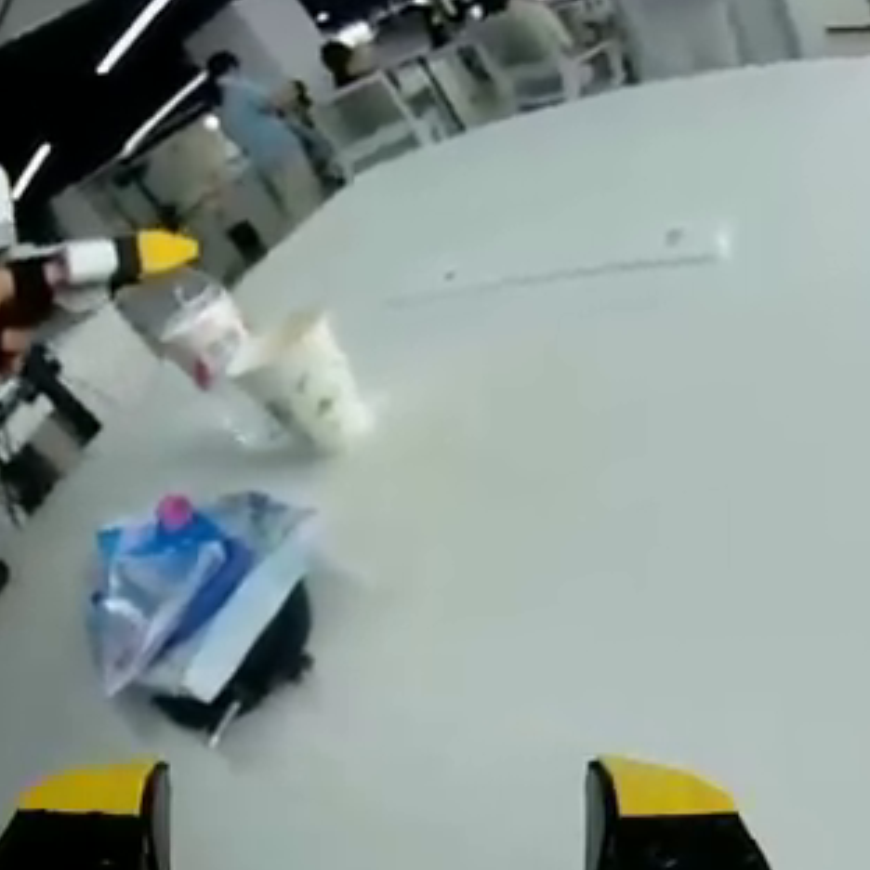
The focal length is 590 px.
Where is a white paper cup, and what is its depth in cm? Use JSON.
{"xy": [291, 366], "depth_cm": 34.1}
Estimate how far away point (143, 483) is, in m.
0.55
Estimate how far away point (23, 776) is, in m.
0.34
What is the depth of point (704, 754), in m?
0.15
